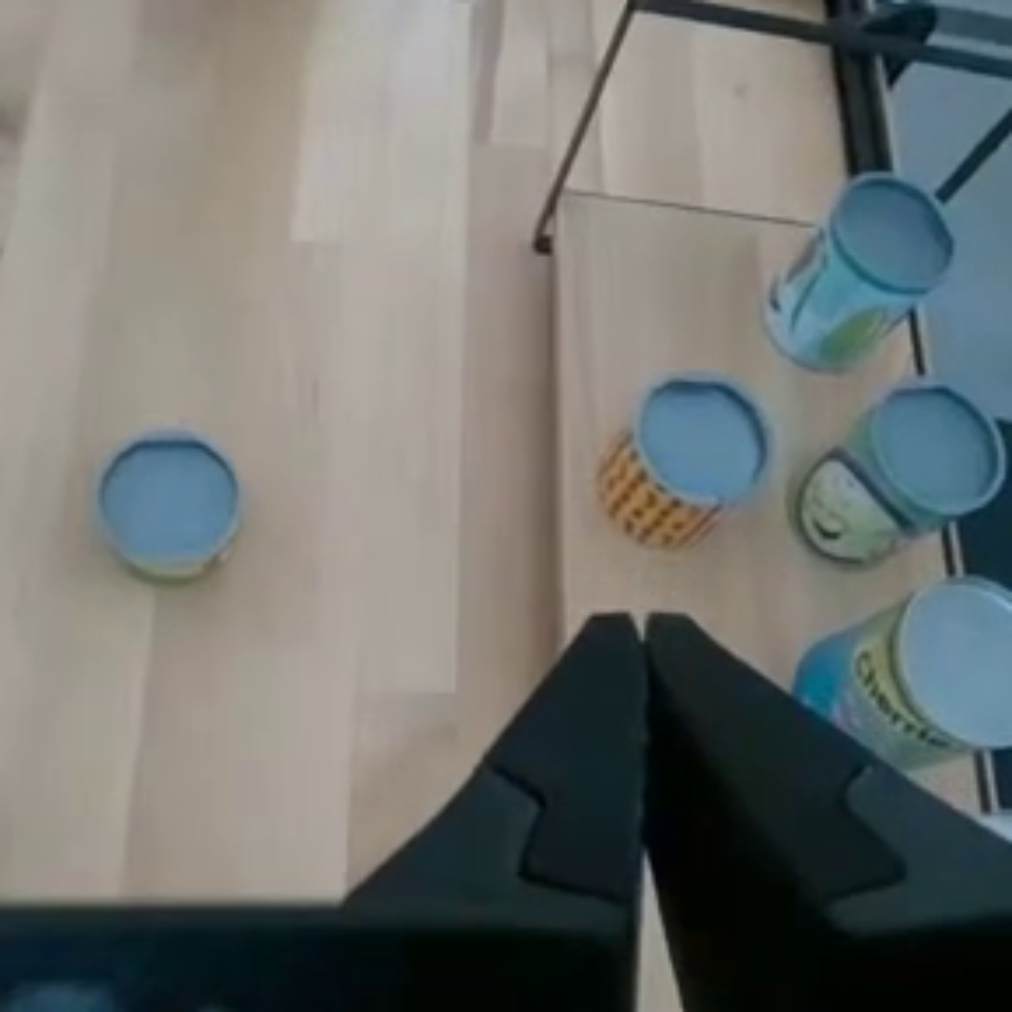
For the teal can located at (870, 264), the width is fifty-seven millimetres.
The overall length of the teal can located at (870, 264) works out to one hundred two millimetres.
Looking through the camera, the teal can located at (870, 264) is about five hundred twenty-six millimetres away.
